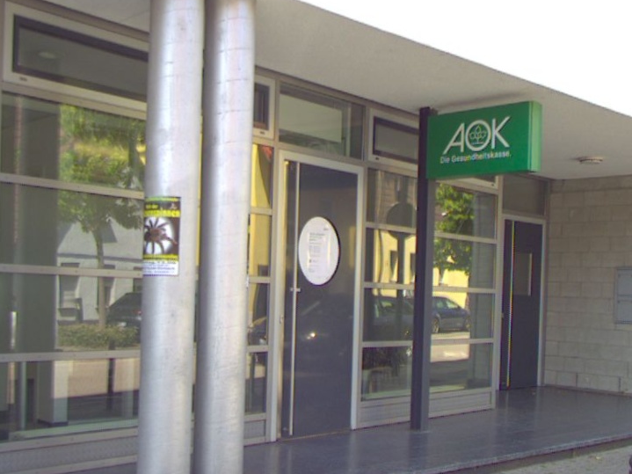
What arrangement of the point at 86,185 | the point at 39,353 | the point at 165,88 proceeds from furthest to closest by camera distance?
the point at 39,353, the point at 86,185, the point at 165,88

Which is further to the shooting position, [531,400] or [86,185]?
[531,400]

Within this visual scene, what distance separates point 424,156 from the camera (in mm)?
8160

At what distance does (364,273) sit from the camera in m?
8.38

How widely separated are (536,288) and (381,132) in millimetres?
4029

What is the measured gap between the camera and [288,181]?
7.15 metres

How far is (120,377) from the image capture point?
32.4 feet

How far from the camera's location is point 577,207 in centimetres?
1251

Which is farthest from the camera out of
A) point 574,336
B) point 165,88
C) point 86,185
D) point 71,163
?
point 574,336

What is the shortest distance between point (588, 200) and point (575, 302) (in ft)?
4.42

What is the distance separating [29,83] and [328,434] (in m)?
3.69

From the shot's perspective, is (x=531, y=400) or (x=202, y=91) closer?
(x=202, y=91)

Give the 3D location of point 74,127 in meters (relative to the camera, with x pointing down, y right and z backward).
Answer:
(-0.98, -2.25, -7.99)

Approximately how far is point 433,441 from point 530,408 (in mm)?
2750

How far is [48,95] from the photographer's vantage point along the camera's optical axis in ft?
17.5

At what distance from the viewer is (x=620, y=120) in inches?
352

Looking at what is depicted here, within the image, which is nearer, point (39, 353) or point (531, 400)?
point (39, 353)

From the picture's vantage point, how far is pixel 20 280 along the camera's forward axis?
5580mm

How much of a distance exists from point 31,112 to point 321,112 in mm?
2529

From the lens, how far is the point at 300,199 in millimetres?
7042

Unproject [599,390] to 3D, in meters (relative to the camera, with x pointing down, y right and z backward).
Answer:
(1.98, 3.74, -11.93)

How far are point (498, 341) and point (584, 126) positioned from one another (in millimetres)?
3532

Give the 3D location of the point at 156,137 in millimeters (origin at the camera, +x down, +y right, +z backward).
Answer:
(-524, -884, -4762)
